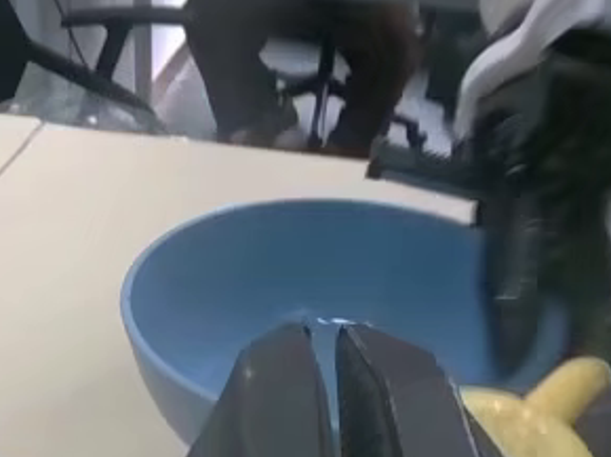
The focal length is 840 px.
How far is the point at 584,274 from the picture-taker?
286 mm

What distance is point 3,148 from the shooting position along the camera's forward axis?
702 mm

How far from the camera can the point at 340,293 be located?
0.363 metres

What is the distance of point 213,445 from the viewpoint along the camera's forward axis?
0.235ft

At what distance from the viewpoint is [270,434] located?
0.069m

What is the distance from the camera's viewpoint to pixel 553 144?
28.4cm

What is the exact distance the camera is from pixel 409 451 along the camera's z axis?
6.8 cm
